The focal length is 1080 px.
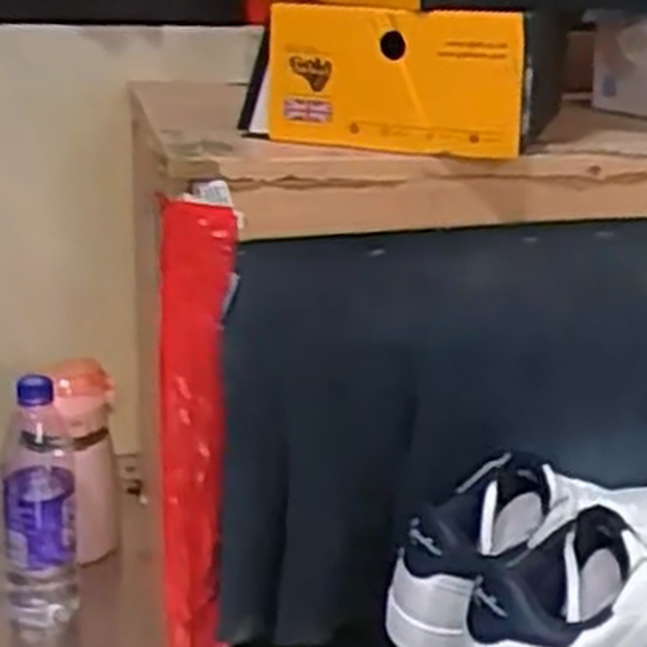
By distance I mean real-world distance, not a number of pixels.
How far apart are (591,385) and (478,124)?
251 millimetres

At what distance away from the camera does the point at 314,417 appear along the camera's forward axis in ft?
2.798

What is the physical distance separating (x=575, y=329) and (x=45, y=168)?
606mm

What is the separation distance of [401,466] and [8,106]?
0.578 metres

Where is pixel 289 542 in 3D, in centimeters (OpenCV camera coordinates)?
(-2.8, 17.4, 88.0)

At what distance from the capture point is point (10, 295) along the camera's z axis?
127.2cm

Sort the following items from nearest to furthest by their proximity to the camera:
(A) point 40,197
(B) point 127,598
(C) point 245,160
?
(C) point 245,160 → (B) point 127,598 → (A) point 40,197

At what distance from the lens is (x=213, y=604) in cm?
88.7

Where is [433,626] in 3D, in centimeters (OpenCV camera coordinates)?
(7.8, 21.6, 79.4)

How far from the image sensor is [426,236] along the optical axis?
2.677ft

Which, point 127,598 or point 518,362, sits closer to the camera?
point 518,362

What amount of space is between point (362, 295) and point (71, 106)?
454mm

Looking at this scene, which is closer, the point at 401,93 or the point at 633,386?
the point at 401,93

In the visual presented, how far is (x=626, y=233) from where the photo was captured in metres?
0.864

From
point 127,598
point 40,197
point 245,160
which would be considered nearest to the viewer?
point 245,160

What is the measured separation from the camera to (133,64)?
1075mm

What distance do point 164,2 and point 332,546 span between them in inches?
21.51

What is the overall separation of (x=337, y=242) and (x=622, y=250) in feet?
0.786

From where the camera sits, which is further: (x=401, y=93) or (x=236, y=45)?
(x=236, y=45)

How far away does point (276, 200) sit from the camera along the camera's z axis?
2.545 ft

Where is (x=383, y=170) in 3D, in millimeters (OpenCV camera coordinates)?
(44, -113, 791)

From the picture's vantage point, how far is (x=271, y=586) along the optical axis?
89.6 centimetres

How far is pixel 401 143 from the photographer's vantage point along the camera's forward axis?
31.34 inches
